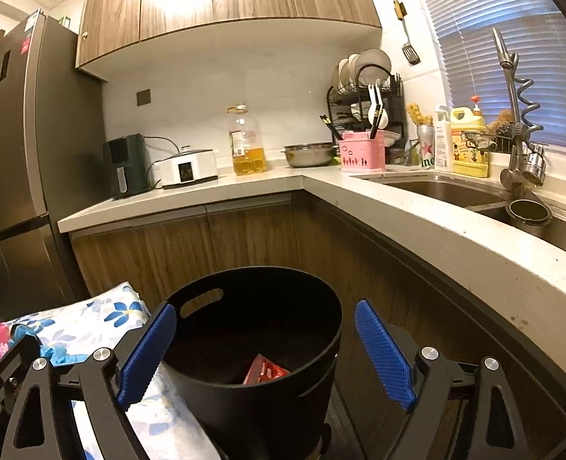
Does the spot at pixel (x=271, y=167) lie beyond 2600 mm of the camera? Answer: Nope.
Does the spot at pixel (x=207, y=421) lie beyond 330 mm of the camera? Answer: Nope.
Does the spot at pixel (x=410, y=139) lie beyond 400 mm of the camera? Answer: Yep.
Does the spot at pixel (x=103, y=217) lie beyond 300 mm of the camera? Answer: Yep.
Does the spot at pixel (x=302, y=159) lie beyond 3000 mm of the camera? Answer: Nope.
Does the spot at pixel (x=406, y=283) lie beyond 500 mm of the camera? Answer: Nope.
